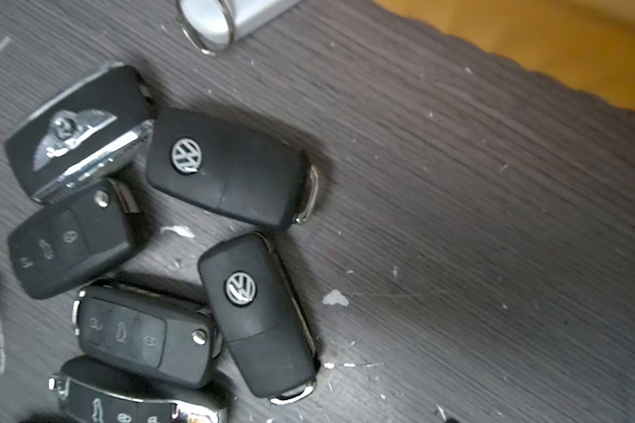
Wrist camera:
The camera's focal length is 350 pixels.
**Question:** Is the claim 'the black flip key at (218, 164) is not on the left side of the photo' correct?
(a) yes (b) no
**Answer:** b

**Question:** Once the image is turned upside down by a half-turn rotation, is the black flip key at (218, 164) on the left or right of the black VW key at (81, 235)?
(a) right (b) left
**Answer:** b

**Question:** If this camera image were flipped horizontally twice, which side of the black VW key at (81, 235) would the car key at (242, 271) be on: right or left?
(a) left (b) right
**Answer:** b

